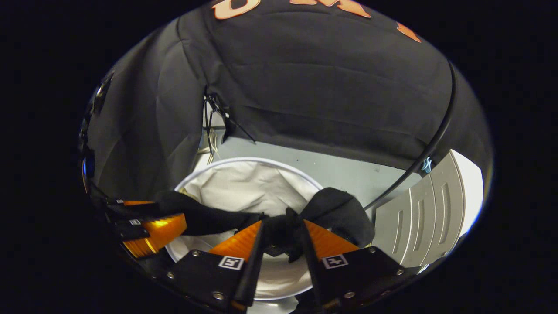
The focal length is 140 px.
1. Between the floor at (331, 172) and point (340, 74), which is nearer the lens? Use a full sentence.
Between point (340, 74) and the floor at (331, 172), the lens is nearest to point (340, 74).
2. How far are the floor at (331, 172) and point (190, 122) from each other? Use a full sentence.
The distance from the floor at (331, 172) to point (190, 122) is 1.07 m.
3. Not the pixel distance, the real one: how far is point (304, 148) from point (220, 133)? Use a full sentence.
The vector from point (304, 148) to point (220, 133) has a length of 0.77 m.
